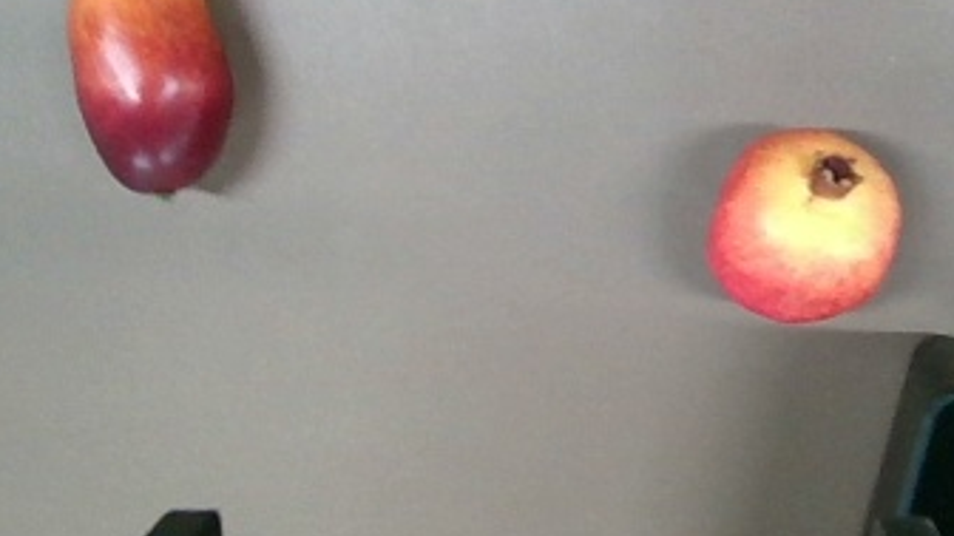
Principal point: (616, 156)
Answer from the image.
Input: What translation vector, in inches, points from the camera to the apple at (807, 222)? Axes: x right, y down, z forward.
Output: (2.8, 1.0, 16.4)
